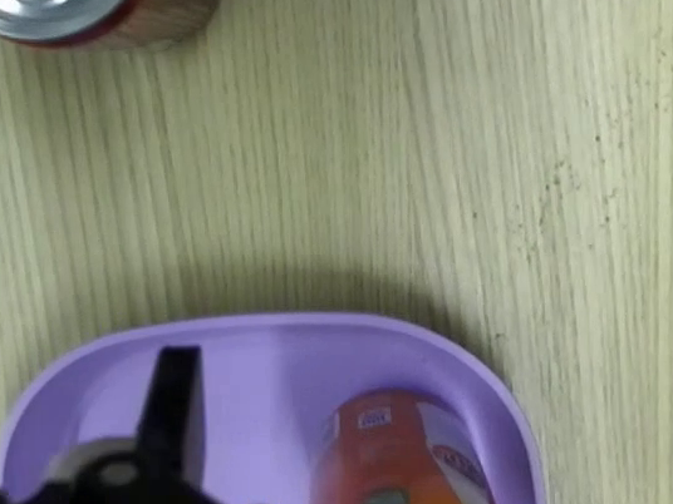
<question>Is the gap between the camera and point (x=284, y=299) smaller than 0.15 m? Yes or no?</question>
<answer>No.</answer>
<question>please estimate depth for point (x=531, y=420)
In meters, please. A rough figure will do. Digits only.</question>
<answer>0.33</answer>
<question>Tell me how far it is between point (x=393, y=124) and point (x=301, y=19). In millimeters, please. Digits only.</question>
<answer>46</answer>
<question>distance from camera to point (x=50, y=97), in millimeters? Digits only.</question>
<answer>309</answer>
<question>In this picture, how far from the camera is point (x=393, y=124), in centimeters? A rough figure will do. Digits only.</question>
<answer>31</answer>
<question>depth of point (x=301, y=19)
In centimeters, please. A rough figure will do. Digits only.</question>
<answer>30</answer>
